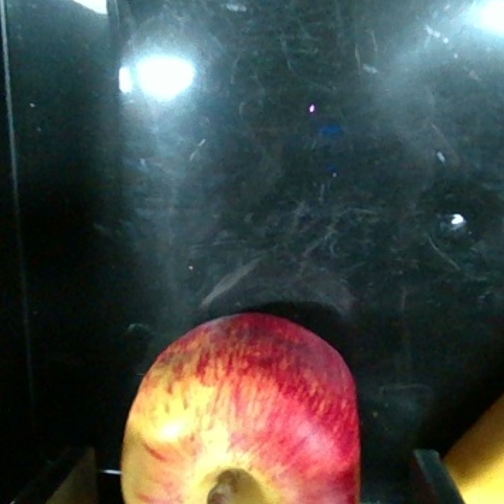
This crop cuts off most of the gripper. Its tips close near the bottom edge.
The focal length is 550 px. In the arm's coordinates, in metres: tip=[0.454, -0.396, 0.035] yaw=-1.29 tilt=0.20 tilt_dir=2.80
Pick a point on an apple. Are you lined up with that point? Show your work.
Apple: at (242, 445)
Where the gripper would land: (251, 481)
Offset right in the picture ≈ 0.004 m
Offset up in the picture ≈ 0.029 m
Picture right, in the arm's axes = (cos(yaw), sin(yaw)) = (cos(-1.29), sin(-1.29)) = (0.277, -0.961)
Picture up, in the arm's axes = (-sin(yaw), cos(yaw)) = (0.961, 0.277)
Move = offset right × picture right + offset up × picture up = 0.004 × (0.277, -0.961) + 0.029 × (0.961, 0.277) = (0.029, 0.004) m
Goal = tip + move = (0.454, -0.396) + (0.029, 0.004) = (0.483, -0.392) m
Length of the move = √(0.029² + 0.004²) = 0.029 m
Lined up (within 0.02 m)? 0.029 ≥ 0.02, so no
